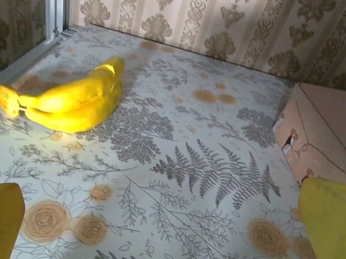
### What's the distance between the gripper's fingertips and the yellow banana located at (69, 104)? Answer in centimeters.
23.6 centimeters

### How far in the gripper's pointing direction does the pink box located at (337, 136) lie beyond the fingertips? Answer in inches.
7.0 inches

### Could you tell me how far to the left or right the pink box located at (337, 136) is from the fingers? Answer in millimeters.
Right: 195 millimeters

